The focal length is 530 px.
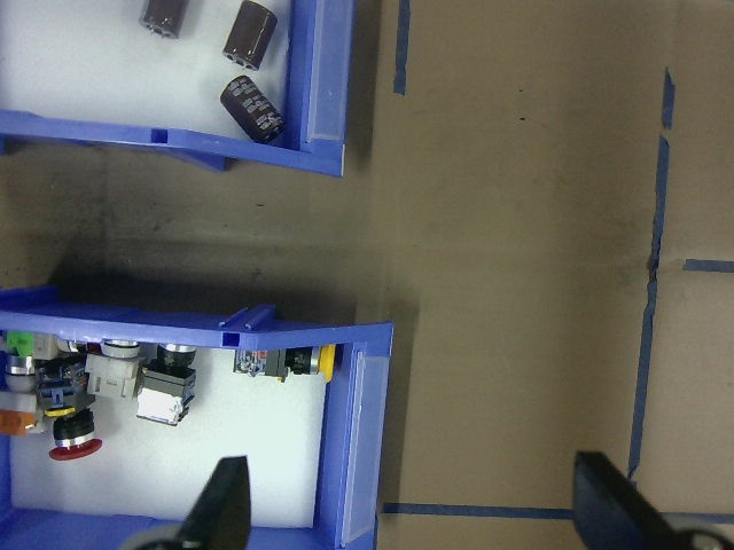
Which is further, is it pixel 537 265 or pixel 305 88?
pixel 537 265

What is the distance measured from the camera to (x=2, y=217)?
45.7cm

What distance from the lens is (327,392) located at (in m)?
0.450

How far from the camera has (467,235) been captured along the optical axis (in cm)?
46.7

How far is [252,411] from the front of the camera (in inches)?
17.79

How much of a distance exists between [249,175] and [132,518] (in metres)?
0.310

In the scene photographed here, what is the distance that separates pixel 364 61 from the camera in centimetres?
45.4

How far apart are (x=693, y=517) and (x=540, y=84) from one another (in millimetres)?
424

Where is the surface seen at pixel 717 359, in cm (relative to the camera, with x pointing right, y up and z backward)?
(31.5, -7.8, -48.2)

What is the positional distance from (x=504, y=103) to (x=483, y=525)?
38.1 centimetres

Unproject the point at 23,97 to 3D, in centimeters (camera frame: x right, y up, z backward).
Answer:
(-28.8, 14.6, -43.6)

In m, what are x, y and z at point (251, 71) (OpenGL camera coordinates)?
(-0.100, 0.168, -0.440)

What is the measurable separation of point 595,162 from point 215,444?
41.0 cm

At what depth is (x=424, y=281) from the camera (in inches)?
18.50

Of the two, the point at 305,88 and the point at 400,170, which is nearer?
the point at 305,88

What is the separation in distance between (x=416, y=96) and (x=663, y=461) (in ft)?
1.314

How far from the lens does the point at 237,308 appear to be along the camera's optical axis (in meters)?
0.468

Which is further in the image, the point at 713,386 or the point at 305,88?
the point at 713,386

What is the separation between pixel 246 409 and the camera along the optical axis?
45.1 centimetres

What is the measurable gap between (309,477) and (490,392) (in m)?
0.176

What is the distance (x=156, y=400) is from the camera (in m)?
0.409
